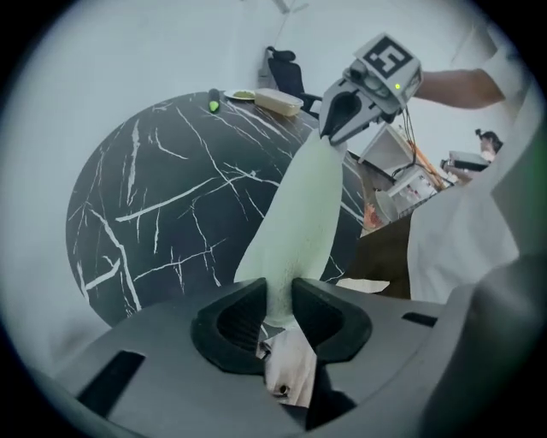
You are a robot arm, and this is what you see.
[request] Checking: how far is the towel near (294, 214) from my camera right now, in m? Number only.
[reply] 0.124
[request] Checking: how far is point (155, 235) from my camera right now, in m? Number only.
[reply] 0.135
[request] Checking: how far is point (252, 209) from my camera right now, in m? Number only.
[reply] 0.185
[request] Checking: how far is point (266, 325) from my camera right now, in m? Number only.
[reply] 0.124
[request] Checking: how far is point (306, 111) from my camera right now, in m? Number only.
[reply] 0.840
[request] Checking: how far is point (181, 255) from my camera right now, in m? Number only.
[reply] 0.135
